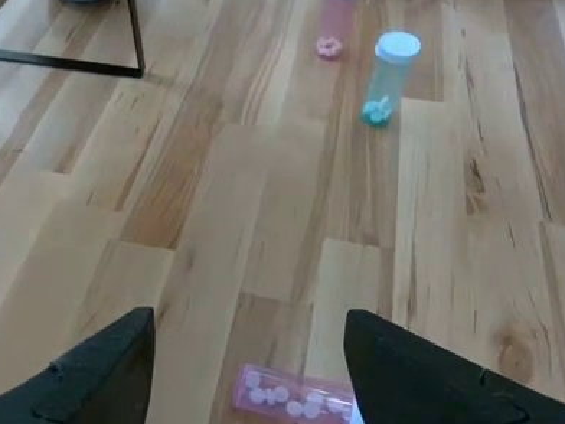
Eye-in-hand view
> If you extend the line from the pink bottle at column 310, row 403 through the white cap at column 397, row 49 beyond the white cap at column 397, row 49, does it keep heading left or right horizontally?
right
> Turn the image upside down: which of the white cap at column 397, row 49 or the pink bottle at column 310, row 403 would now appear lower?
the white cap
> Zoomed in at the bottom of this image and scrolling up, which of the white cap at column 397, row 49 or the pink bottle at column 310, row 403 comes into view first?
the pink bottle
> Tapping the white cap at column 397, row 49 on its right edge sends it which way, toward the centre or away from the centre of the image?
toward the centre
